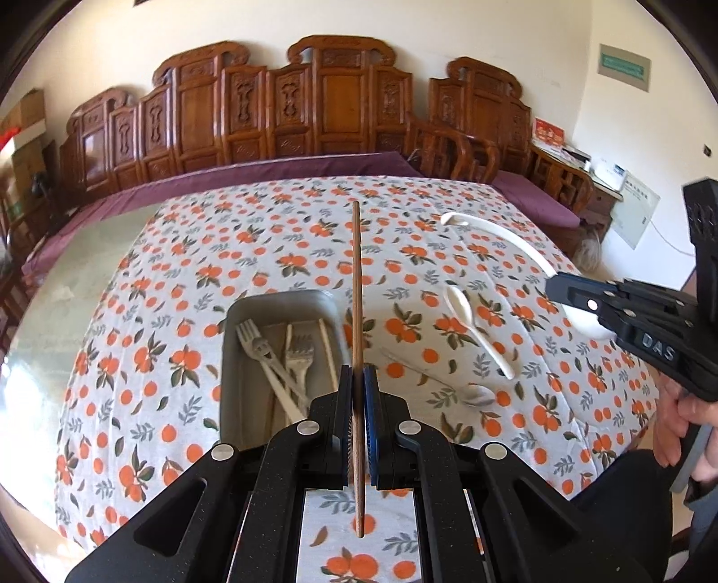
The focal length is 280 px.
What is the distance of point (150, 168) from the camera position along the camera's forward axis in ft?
3.23

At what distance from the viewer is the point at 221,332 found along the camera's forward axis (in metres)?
0.32

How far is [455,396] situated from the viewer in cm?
28.5

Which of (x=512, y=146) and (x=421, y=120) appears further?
(x=512, y=146)

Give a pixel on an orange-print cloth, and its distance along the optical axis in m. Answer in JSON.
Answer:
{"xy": [269, 233], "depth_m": 0.477}

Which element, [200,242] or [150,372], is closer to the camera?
[150,372]

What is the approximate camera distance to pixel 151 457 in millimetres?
199

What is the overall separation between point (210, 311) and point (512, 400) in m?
0.41

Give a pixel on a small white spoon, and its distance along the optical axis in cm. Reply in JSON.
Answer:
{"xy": [461, 308], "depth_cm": 37.5}

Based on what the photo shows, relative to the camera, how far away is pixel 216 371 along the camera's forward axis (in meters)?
0.28

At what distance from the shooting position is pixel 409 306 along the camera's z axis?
37.4cm

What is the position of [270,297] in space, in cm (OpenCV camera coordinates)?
(-9.9, -0.9, 30.0)

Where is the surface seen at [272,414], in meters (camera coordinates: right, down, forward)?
(-0.088, 0.111, 0.256)

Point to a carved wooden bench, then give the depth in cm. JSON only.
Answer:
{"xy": [314, 112], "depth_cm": 105.2}

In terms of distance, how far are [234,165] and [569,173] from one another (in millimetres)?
1683

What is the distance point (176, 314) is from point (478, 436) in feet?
1.37

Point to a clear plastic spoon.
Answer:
(476, 397)

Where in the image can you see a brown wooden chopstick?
(357, 287)

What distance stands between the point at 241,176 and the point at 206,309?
0.87 meters

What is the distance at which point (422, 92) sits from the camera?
1091mm

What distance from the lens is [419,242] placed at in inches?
19.18

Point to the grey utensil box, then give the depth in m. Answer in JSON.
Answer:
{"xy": [234, 314], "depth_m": 0.285}

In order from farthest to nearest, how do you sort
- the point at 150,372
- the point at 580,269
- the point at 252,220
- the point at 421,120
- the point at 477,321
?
the point at 580,269, the point at 421,120, the point at 252,220, the point at 477,321, the point at 150,372
